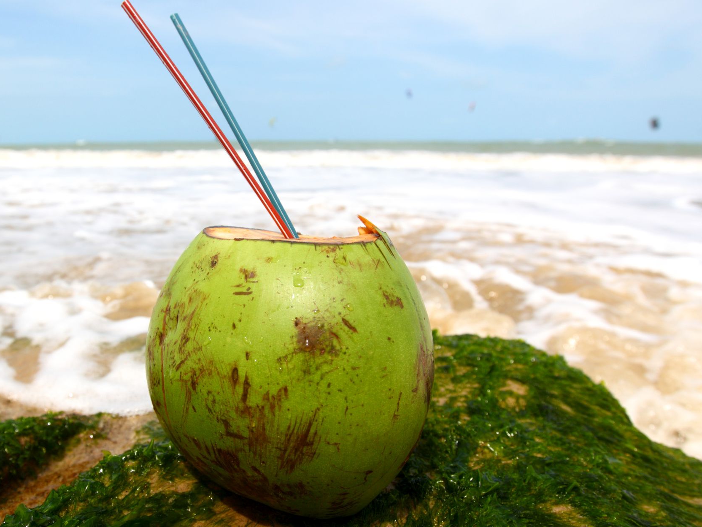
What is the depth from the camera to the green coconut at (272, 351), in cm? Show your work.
Edges: (303, 234), (305, 517)
True size across the line of sight ~ 15.2 cm
Apparent size = sqrt((305 - 303)**2 + (517 - 234)**2) = 283 px
Focal length ~ 610 px
Distance from the camera = focal length * true size / apparent size = 610 * 15.2 / 283 = 32.8 cm
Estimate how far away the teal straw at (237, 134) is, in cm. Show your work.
Edges: (173, 14), (295, 237)
True size across the line of sight ~ 15.5 cm
Apparent size = sqrt((295 - 173)**2 + (237 - 14)**2) = 254 px
Distance from the camera = focal length * true size / apparent size = 610 * 15.5 / 254 = 37.2 cm
